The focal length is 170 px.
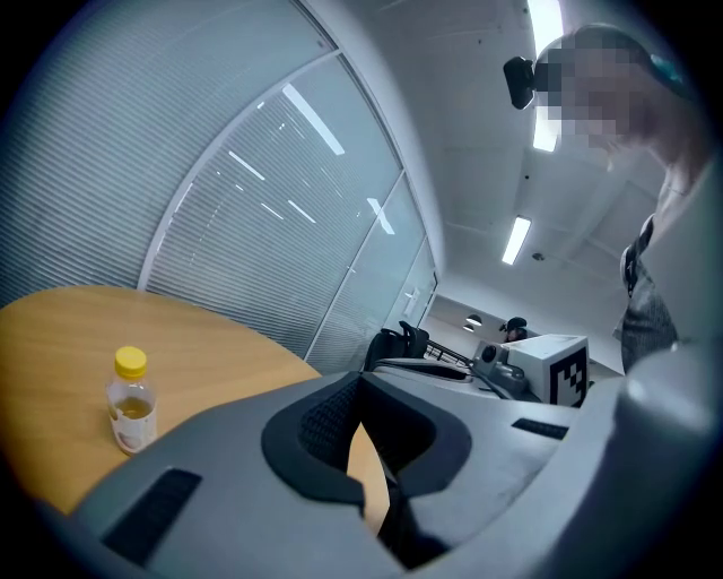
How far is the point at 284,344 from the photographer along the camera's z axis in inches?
42.89

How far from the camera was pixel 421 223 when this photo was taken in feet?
6.766

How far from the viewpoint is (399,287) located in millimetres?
2174

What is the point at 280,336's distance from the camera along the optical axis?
105.1 centimetres

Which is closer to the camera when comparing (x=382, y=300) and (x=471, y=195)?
(x=382, y=300)

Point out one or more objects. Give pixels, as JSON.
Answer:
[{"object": "yellow cap", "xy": [131, 362]}]

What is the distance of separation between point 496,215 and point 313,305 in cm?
330.3

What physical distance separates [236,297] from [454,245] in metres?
4.369

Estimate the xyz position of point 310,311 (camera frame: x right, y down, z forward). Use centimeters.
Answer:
(-36.1, 15.4, 117.7)

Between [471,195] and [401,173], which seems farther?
[471,195]

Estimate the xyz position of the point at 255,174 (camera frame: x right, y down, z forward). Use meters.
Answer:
(-0.481, -0.528, 0.621)

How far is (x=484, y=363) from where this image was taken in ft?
0.492

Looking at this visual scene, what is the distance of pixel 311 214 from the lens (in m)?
0.923

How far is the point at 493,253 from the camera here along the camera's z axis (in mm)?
3279

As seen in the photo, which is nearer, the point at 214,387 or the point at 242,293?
the point at 214,387

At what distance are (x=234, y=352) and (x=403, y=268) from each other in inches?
76.09

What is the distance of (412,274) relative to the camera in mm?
2379

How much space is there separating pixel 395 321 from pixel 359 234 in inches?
63.33
